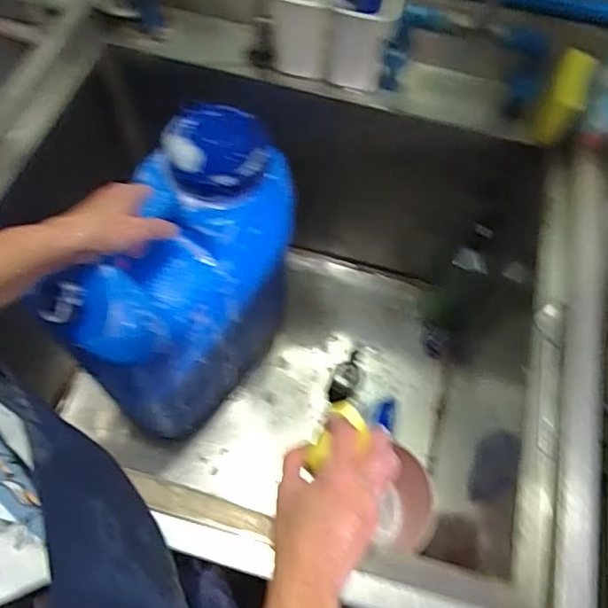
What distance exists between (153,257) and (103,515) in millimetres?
369

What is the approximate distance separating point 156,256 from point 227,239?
84mm

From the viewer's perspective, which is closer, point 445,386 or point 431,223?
point 431,223

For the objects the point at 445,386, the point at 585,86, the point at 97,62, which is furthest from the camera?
the point at 445,386

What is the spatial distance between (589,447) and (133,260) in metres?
0.475

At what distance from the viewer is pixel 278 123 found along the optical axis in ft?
2.668

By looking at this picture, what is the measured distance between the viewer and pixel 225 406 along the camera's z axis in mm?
933

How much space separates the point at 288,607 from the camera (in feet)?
1.205

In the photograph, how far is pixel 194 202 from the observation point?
61.9cm

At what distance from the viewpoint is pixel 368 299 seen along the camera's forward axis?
1042mm

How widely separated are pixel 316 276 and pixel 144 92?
0.448 meters

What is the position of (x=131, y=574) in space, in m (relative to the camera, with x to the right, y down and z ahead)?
(-0.083, 0.130, 0.262)

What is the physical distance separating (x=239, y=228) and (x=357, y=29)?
28.0cm

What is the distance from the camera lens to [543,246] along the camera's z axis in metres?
0.634

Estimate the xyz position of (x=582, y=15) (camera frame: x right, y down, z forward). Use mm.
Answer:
(359, -372, 701)

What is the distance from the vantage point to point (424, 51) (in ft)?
2.244

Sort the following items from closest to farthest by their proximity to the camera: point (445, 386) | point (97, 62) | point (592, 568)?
point (592, 568) → point (97, 62) → point (445, 386)

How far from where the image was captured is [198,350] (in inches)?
26.49

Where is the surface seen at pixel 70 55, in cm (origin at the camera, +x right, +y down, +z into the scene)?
(-31.9, -33.9, 74.3)

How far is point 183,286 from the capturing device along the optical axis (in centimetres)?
61.3

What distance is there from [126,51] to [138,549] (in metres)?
0.693

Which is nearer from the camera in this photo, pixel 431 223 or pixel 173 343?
pixel 173 343

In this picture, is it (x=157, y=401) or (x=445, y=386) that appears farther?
(x=445, y=386)
